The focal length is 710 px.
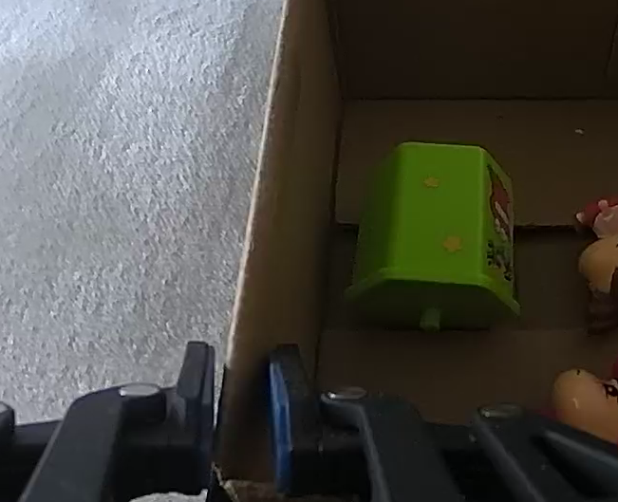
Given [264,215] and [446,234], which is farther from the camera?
[446,234]

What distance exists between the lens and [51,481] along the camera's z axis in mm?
73

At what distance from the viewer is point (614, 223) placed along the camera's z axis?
20.8 centimetres

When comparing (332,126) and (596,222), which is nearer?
(596,222)

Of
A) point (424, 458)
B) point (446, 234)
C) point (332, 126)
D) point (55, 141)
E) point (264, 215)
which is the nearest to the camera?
point (424, 458)

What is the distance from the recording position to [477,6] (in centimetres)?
23.5

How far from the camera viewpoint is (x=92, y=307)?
257 millimetres

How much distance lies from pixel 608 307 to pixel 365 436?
0.445ft

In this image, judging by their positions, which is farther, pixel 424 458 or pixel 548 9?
pixel 548 9

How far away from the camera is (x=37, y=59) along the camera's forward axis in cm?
35.0

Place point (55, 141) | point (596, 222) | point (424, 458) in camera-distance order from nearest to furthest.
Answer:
1. point (424, 458)
2. point (596, 222)
3. point (55, 141)

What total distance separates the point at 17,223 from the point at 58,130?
0.176 ft

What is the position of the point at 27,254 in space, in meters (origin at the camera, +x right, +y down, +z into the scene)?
(-0.116, 0.003, 0.276)

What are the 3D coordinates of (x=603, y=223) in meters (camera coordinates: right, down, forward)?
(0.093, -0.007, 0.210)

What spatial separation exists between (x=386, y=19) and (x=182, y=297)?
0.408 feet

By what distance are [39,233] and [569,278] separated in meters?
0.21

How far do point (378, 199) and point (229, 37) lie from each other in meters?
0.16

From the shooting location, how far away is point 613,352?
0.20m

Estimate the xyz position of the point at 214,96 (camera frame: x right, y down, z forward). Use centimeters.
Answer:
(-4.2, -6.9, 30.9)

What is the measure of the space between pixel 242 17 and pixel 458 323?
207 millimetres

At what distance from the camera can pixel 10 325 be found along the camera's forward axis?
0.26m

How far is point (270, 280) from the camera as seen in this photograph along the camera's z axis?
0.16 meters

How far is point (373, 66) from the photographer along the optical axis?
0.26 meters
